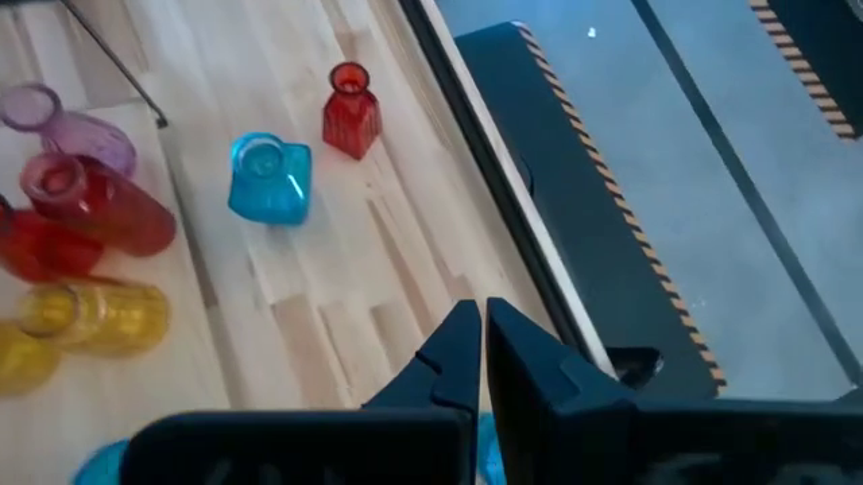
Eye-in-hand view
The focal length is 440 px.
Query: Is a right pan the correct fix for the pink vase at 76,134 being off-centre?
Result: no
Query: Suppose the image is rotated 180 degrees. Which of the yellow vase at 100,318 or the pink vase at 76,134 would end up nearer the bottom edge?
Result: the pink vase
Query: Would packing the yellow vase at 100,318 away shrink the tally of items right of the gripper in the camera's view?
Result: no
Query: Assuming x increases rightward, does the yellow vase at 100,318 have a larger x-coordinate than the image's centre pixel?
Result: no
